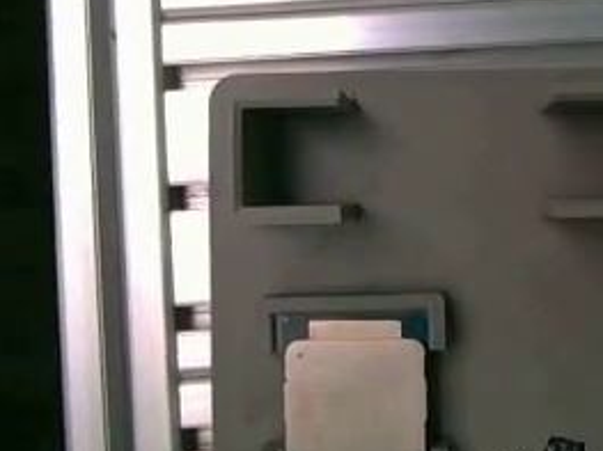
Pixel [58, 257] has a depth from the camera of 320 mm.
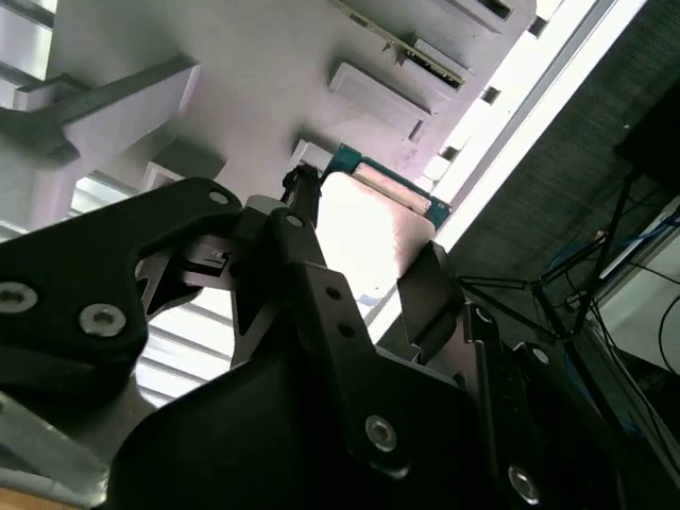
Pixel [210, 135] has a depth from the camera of 252 mm.
